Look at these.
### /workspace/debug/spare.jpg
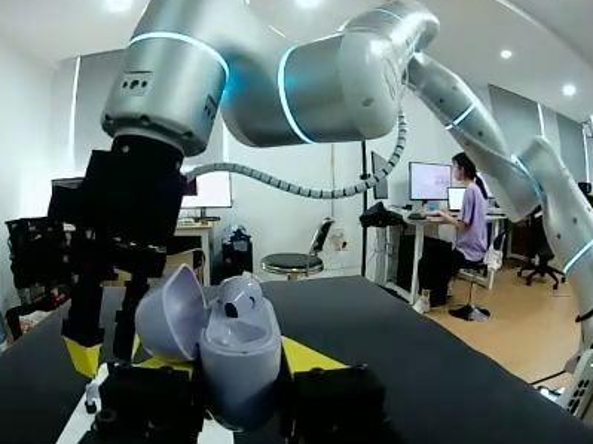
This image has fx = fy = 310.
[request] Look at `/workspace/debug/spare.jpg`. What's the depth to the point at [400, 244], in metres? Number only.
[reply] 2.70
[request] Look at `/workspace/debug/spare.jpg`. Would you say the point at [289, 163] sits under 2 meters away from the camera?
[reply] no
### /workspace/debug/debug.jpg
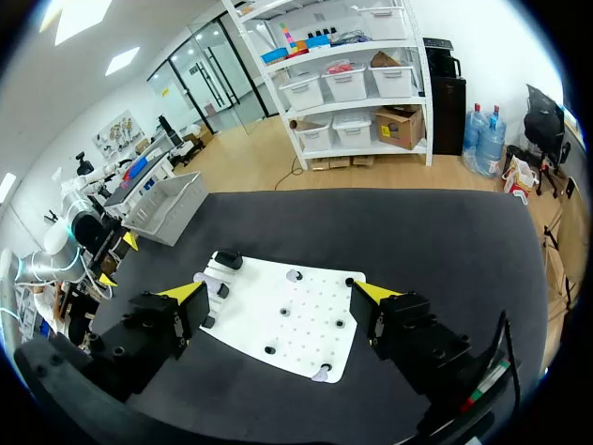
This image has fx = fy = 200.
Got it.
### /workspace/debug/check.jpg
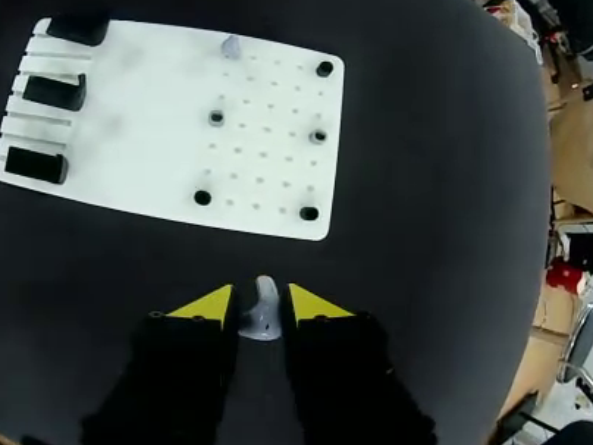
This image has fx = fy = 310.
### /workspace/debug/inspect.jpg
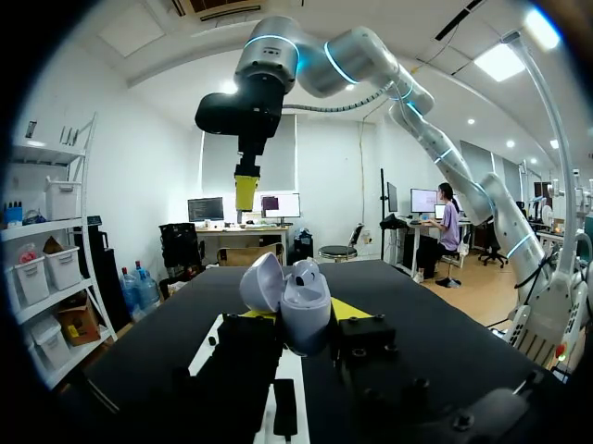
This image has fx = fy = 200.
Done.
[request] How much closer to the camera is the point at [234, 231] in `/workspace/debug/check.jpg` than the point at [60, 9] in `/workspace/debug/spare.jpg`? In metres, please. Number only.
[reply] 1.24
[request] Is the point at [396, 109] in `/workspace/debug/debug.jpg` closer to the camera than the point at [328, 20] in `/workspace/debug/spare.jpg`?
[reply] yes
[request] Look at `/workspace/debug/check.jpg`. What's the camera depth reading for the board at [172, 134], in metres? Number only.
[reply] 0.21
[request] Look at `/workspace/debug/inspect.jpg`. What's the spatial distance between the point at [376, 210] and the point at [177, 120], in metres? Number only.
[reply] 3.56
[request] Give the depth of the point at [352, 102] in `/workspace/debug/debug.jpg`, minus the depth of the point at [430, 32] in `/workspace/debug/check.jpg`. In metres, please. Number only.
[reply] 0.90
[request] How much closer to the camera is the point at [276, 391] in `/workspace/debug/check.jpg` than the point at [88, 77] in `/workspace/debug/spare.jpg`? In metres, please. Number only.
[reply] 2.17
